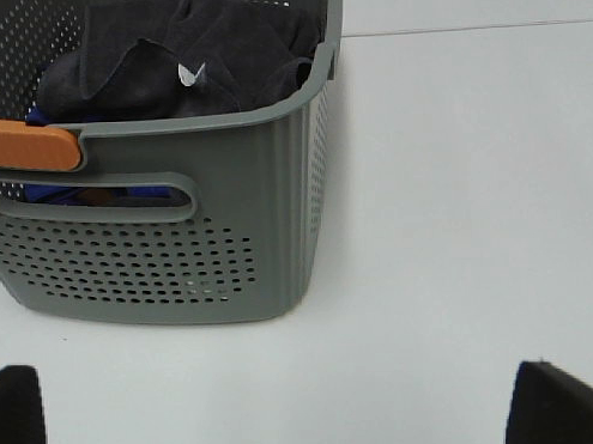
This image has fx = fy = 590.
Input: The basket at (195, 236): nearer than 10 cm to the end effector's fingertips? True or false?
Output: False
